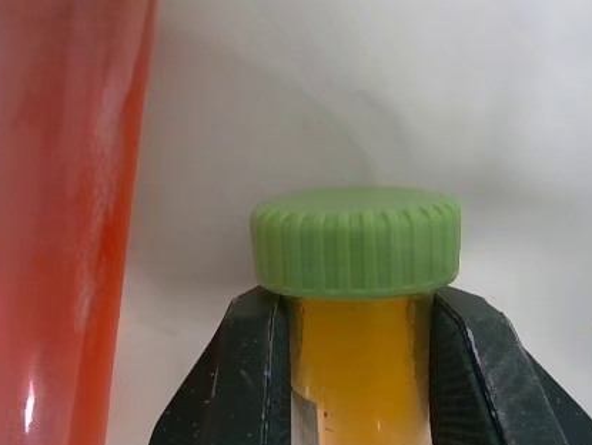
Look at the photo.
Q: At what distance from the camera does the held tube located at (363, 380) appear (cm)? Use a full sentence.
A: The distance between the lens and the held tube located at (363, 380) is 8.2 cm.
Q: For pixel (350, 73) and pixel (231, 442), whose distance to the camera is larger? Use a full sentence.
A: Comparing how far pixel (350, 73) and pixel (231, 442) are from the camera, the farther is pixel (350, 73).
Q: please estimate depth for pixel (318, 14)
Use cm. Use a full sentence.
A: Seen from the camera, pixel (318, 14) lies at a depth of 9.5 cm.
